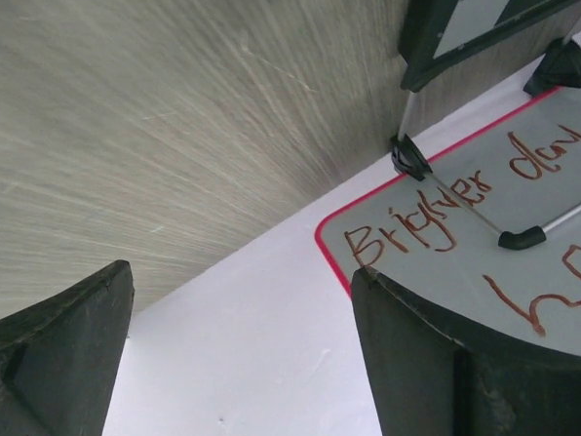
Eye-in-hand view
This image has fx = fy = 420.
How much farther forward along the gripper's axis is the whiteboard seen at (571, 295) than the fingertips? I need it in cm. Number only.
2.7
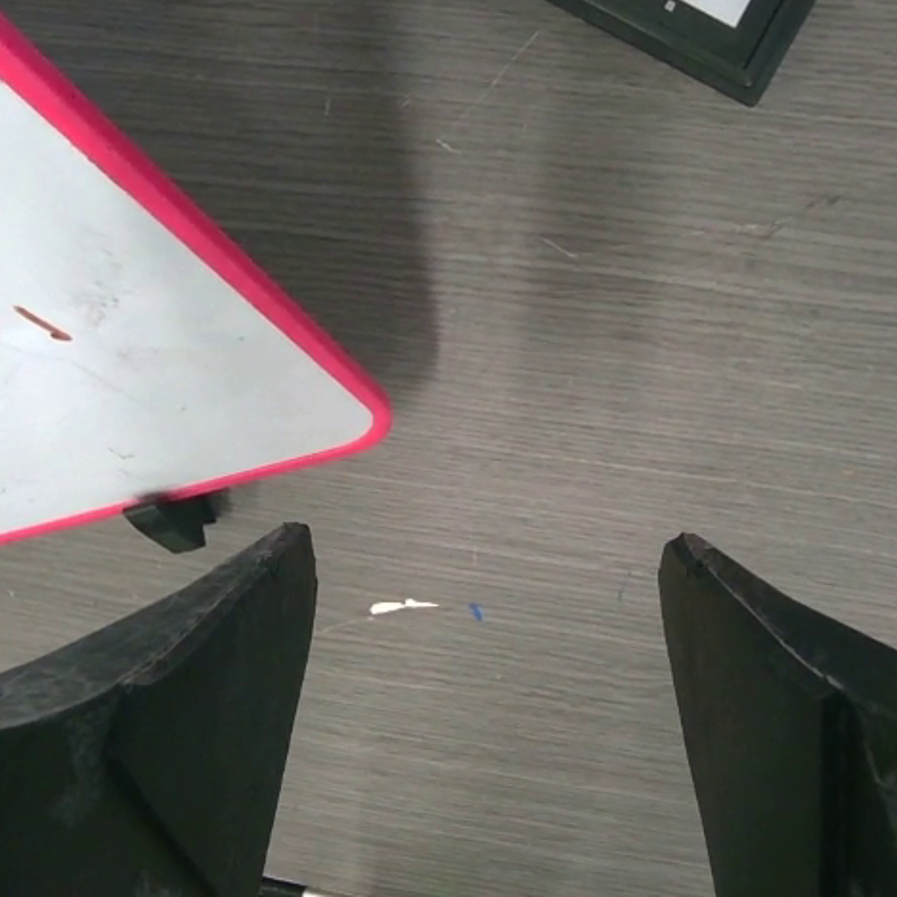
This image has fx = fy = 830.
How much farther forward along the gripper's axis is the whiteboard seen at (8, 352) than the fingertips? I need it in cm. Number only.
6.1
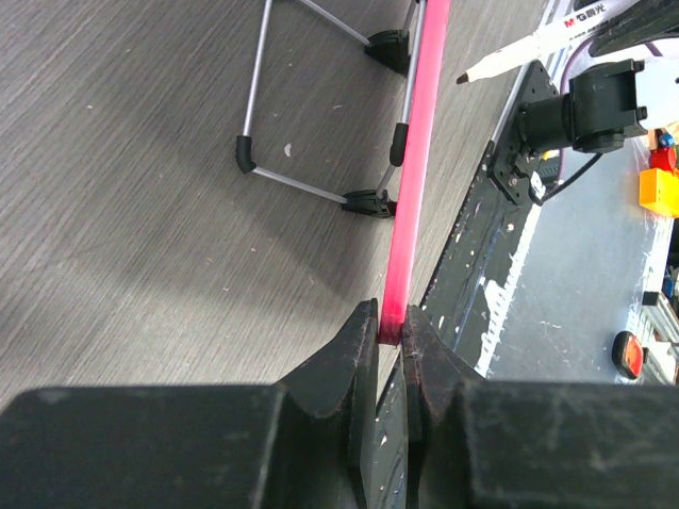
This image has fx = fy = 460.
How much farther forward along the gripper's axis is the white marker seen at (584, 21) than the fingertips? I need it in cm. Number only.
8.9
